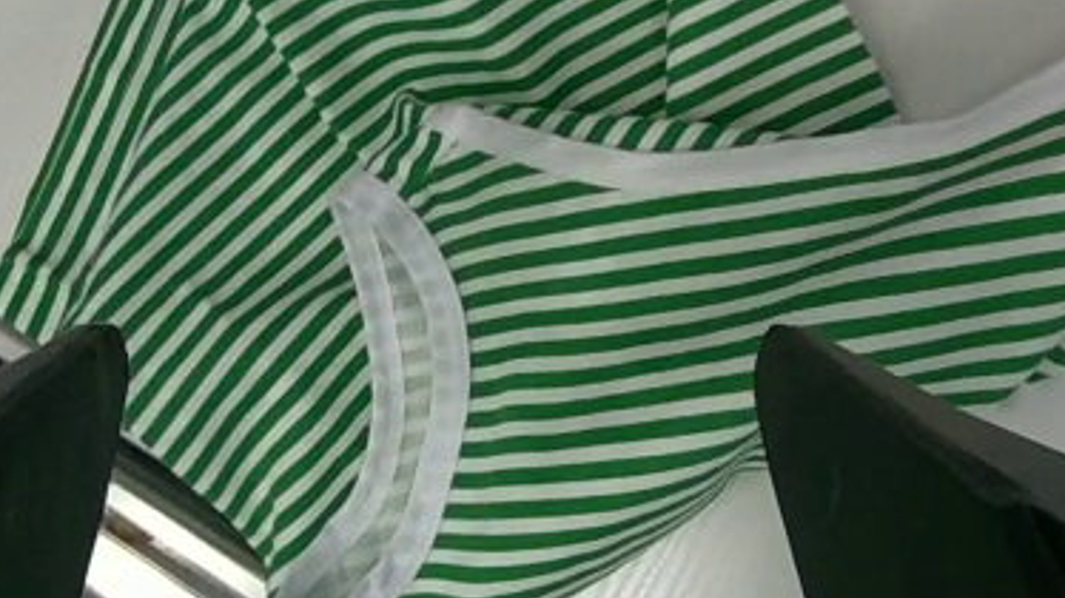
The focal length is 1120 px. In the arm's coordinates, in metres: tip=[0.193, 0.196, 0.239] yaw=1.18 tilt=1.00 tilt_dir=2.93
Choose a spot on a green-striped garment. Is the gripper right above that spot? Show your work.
Green-striped garment: at (479, 115)
Spot straight below the gripper: (621, 332)
Offset right in the image ≈ -0.040 m
Offset up in the image ≈ 0.067 m
Image right, in the arm's axes = (cos(yaw), sin(yaw)) = (cos(1.18), sin(1.18)) = (0.381, 0.925)
Image up, in the arm's axes = (-sin(yaw), cos(yaw)) = (-0.925, 0.381)
Move = offset right × image right + offset up × image up = -0.040 × (0.381, 0.925) + 0.067 × (-0.925, 0.381) = (-0.077, -0.011) m
Target = tip + move = (0.193, 0.196) + (-0.077, -0.011) = (0.116, 0.185) m
Length of the move = √((-0.077)² + (-0.011)²) = 0.078 m
Lined up (within 0.02 m)? 0.078 ≥ 0.02, so no
